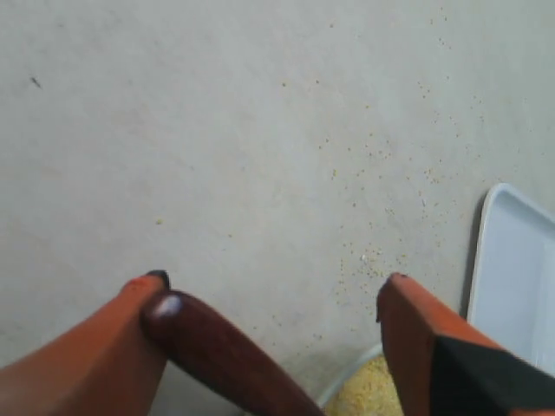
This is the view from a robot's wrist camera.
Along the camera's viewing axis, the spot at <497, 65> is 0.34 m out.
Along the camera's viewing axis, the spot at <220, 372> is 0.10 m out.
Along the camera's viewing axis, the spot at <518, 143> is 0.36 m out.
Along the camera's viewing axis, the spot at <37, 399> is 0.06 m out.
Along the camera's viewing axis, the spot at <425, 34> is 0.27 m out.
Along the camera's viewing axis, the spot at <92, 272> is 0.14 m out.
